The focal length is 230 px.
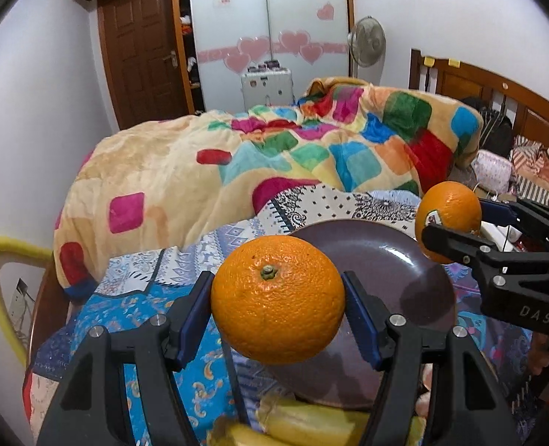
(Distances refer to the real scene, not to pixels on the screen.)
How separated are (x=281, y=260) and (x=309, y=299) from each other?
0.068 ft

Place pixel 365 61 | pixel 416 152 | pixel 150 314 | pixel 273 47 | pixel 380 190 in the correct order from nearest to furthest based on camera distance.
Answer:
pixel 150 314, pixel 380 190, pixel 416 152, pixel 365 61, pixel 273 47

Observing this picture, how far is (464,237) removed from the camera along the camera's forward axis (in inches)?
3.82

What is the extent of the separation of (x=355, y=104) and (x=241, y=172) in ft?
1.769

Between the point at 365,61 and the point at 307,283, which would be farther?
the point at 365,61

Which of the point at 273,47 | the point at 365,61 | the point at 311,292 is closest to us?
the point at 311,292

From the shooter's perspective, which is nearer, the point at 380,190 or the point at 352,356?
the point at 352,356

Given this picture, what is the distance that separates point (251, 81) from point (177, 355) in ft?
5.400

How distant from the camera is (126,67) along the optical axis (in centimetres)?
156.3

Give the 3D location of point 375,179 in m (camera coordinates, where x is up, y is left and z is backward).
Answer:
(0.093, -0.217, -0.453)

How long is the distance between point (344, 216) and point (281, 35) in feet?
6.183

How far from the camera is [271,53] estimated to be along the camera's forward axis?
4.951 ft

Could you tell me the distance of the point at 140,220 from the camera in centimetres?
38.0

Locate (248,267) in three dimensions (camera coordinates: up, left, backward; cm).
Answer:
(-1.9, 1.1, -9.6)

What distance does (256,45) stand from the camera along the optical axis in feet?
4.721

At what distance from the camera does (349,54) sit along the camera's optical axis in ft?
5.238

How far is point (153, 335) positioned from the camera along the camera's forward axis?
64mm

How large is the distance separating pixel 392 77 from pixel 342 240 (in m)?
1.824

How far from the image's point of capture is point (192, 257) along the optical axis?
348 mm

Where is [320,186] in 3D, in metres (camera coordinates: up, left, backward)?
(0.063, -0.079, -0.384)

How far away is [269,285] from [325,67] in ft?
7.110

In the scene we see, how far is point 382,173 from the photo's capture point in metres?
0.456

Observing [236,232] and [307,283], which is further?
[236,232]
